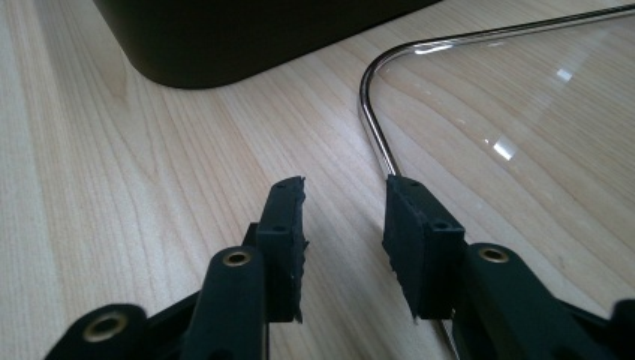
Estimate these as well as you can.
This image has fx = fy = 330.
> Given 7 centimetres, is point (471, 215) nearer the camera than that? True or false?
false
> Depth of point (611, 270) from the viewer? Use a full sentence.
The distance from the camera to point (611, 270) is 10.2 centimetres.
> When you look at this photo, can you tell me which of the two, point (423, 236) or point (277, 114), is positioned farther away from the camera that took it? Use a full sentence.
In terms of distance to the camera, between point (423, 236) and point (277, 114) the larger belongs to point (277, 114).
